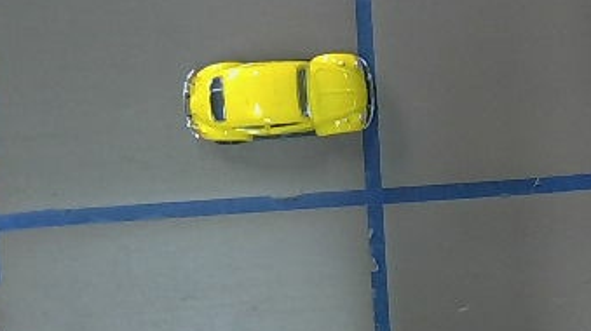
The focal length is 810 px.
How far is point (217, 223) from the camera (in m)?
0.503
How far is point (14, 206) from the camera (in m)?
0.500
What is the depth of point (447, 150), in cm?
50.1
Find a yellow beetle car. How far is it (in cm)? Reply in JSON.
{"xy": [271, 100], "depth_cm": 45.9}
